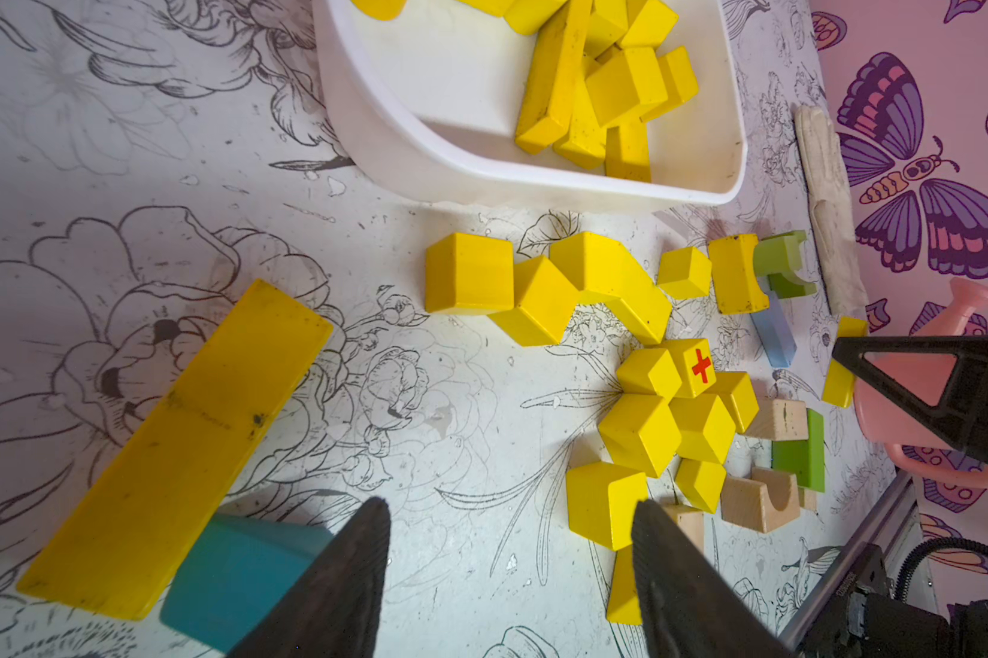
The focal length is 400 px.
Find the offset of the teal block at (241, 570) from the fingertip point, expressed in the gripper frame.
0.08 metres to the left, 0.04 metres down and 0.01 metres forward in the gripper frame.
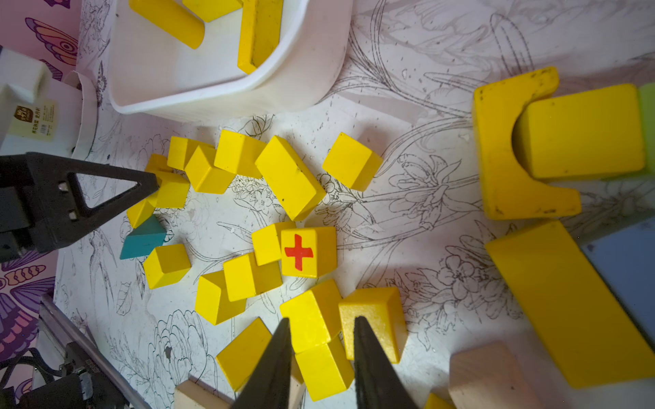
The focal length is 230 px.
Find the offset of the yellow block at (324, 371) from the fingertip point, expressed in the gripper frame.
0.00 metres to the right, 0.08 metres down and 0.03 metres forward in the gripper frame.
